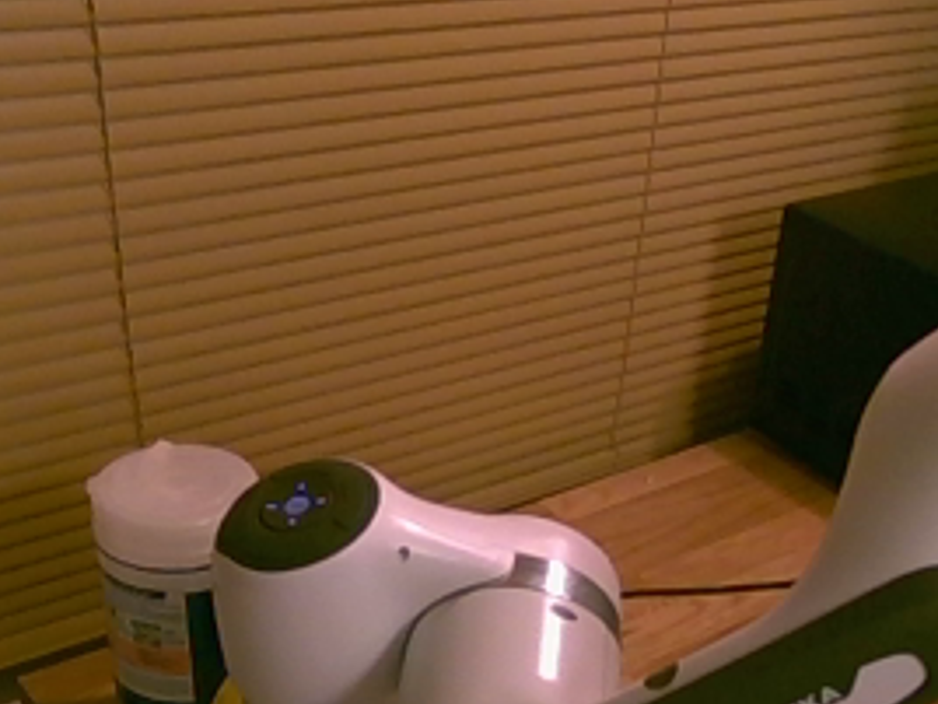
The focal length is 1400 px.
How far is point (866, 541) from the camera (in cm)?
50.4
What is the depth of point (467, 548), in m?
0.594
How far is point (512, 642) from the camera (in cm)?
57.0
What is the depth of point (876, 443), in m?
0.523
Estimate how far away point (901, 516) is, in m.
0.501
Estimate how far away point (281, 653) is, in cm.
58.5
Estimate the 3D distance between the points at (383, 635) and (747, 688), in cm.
17.0
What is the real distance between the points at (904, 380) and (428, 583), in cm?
21.1
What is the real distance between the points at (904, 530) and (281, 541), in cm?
24.8
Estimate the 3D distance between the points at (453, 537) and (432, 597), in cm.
2.7
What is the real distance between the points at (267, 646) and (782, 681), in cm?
21.9
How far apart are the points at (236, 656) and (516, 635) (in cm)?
12.9
